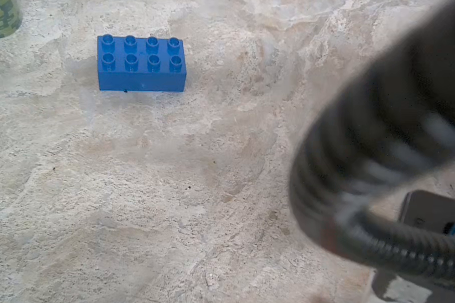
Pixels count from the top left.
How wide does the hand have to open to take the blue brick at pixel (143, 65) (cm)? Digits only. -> 3.5
